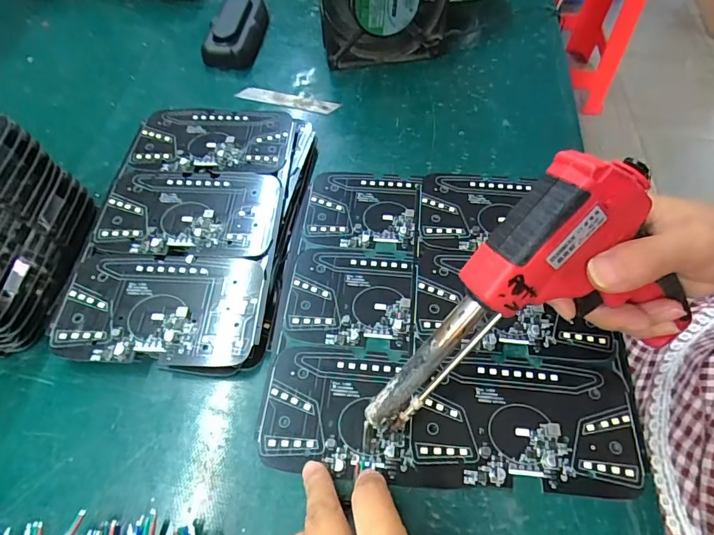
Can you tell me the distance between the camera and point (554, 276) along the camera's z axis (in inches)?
8.35

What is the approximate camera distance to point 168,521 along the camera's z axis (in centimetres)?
24.5

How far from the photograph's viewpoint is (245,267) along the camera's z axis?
1.019ft

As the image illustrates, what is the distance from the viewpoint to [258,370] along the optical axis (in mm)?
291

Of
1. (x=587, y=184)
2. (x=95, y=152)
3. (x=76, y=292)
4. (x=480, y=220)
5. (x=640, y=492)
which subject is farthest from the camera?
(x=95, y=152)

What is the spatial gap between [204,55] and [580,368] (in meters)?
0.446

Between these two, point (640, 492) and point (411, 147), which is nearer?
point (640, 492)

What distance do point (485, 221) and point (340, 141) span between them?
14.9cm

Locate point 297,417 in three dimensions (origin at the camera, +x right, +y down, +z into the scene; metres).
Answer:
(-0.036, 0.092, 0.273)

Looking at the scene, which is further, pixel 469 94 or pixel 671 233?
pixel 469 94

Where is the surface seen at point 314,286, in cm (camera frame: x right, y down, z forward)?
(-3.1, 1.3, 32.2)

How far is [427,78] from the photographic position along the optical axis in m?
0.451

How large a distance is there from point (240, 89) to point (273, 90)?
33 mm

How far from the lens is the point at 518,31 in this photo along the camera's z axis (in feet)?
1.604

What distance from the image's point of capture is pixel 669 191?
1.487 meters

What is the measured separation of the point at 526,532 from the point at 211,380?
0.202 metres

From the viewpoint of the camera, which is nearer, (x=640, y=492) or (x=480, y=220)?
(x=640, y=492)

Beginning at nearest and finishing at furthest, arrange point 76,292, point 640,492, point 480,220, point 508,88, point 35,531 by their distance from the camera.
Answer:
point 35,531
point 640,492
point 76,292
point 480,220
point 508,88

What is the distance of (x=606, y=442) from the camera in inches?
10.22

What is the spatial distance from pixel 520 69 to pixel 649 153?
1311 millimetres

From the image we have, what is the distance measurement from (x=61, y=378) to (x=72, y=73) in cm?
33.3

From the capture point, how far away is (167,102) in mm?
435

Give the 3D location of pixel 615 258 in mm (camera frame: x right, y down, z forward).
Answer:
(121, -4, 210)
